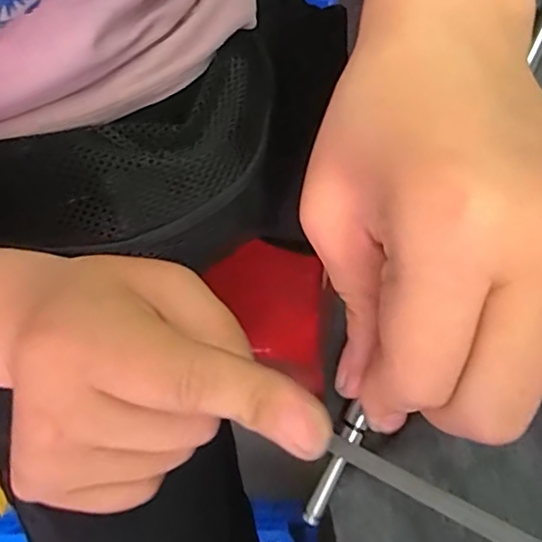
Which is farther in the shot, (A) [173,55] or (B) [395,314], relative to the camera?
(A) [173,55]

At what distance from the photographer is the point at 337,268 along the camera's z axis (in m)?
0.154

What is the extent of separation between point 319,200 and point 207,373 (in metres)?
0.057

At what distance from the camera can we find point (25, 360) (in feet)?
0.532

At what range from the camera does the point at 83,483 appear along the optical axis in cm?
17.9

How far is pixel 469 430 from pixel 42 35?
0.782ft

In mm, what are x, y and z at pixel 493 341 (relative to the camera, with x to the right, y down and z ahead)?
(46, 14, 114)

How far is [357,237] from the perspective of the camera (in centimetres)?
14.7

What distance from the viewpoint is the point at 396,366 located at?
12.2 centimetres

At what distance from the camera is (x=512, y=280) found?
110mm

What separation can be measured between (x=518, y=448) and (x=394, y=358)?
66mm

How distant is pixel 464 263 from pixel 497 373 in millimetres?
25

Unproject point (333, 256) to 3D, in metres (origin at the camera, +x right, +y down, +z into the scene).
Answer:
(0.017, -0.004, 0.153)

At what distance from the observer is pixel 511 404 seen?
11.6 centimetres

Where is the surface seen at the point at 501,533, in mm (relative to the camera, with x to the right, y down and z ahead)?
(52, 59, 130)

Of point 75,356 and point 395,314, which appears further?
point 75,356

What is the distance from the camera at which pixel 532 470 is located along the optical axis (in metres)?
0.157

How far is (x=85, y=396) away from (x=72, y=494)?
4.1 cm

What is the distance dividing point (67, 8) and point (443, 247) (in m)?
0.220

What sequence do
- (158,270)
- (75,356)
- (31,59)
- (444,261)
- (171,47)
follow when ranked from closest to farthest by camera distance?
(444,261) < (75,356) < (158,270) < (31,59) < (171,47)

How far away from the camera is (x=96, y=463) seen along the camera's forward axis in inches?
6.93

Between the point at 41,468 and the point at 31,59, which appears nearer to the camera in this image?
the point at 41,468

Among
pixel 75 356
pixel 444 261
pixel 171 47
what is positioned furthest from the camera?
pixel 171 47
